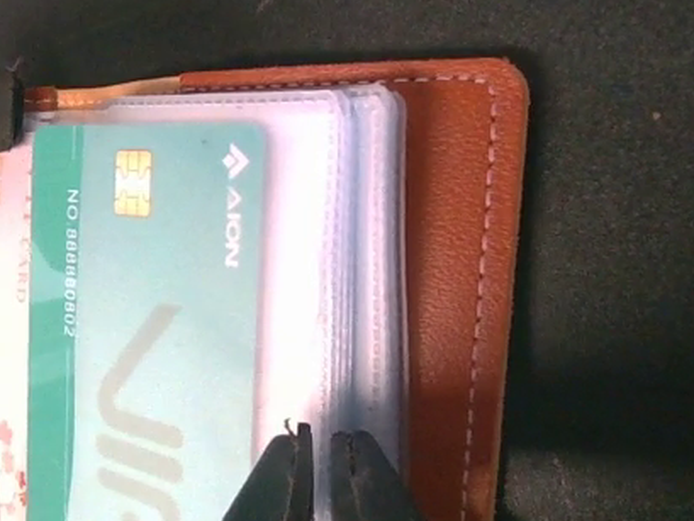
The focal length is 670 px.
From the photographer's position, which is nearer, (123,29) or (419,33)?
(419,33)

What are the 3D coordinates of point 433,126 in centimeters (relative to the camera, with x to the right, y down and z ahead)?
(1.2, -1.9, 9.4)

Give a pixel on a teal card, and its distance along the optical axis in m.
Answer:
(158,336), 0.110 m

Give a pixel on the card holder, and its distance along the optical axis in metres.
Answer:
[455, 270], 0.093 metres

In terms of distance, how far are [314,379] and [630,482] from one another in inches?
1.69

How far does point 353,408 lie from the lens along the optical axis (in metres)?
0.10

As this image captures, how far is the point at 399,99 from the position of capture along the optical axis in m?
0.10

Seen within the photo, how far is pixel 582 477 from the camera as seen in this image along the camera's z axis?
0.290 ft

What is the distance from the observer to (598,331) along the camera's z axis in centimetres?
8.7

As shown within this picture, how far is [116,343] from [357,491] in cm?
5.7

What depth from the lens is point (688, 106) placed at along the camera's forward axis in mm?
81

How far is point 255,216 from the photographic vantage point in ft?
0.33

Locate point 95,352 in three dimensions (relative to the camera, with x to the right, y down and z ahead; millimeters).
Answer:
(-45, 17, 118)

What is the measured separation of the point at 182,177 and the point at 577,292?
6.2cm

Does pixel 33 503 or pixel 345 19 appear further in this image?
pixel 33 503

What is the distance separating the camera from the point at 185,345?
0.11 m

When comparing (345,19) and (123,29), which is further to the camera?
(123,29)

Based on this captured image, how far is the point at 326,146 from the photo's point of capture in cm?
9.5
